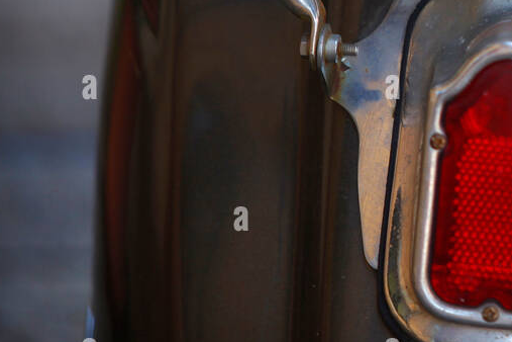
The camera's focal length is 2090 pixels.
Q: Estimate depth: the chrome taillight housing at (509, 168). Reply in plain English.
A: In this image, the depth of the chrome taillight housing at (509, 168) is roughly 0.91 meters.
Q: dist the red taillight lens at (501, 190) to the chrome taillight housing at (509, 168)? Reply in plain English.
A: The Euclidean distance from the red taillight lens at (501, 190) to the chrome taillight housing at (509, 168) measures 0.01 meters.
Q: depth from camera for the red taillight lens at (501, 190)
Reply in plain English.
A: The distance from the camera to the red taillight lens at (501, 190) is 0.91 meters.
Q: Give me the range from the camera to the spot at pixel (273, 191). Reply in plain English.
A: Seen from the camera, the spot at pixel (273, 191) lies at a depth of 0.99 meters.
